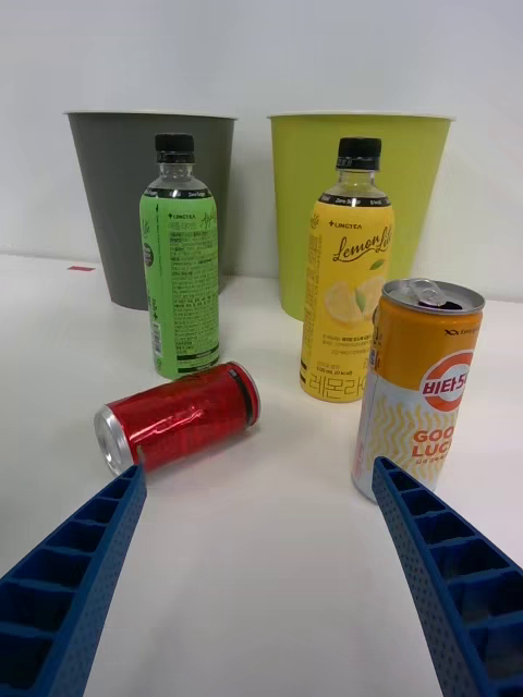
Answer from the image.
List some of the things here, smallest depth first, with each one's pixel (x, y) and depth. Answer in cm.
orange and white can: [426, 331]; 20.7 cm
red can: [156, 427]; 26.2 cm
yellow bottle: [351, 231]; 30.1 cm
green bottle: [178, 216]; 32.8 cm
lime green bin: [304, 145]; 42.9 cm
dark gray bin: [116, 150]; 44.1 cm

